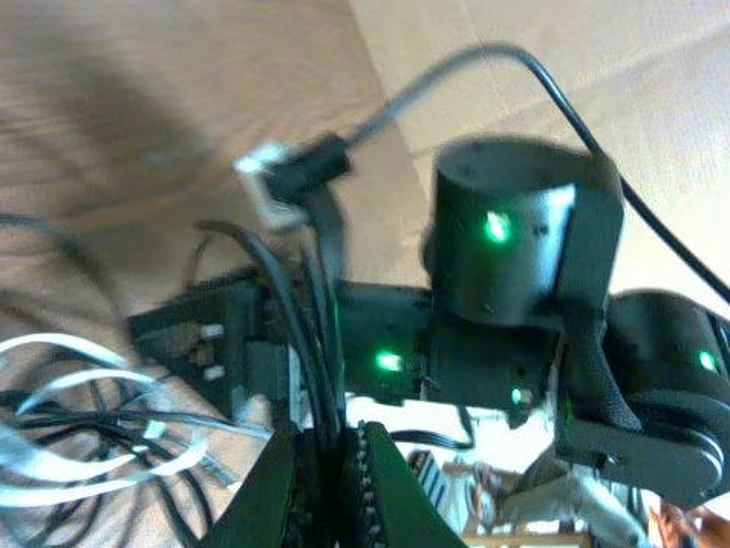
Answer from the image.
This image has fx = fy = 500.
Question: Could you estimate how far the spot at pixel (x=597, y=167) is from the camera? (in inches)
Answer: 7

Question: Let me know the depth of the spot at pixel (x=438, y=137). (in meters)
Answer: 0.85

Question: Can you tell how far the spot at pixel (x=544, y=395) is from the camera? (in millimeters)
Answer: 216

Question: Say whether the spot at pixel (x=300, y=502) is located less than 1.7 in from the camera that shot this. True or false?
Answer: false

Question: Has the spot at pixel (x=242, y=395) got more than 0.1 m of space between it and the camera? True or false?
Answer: true

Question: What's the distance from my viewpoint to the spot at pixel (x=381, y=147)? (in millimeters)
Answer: 792

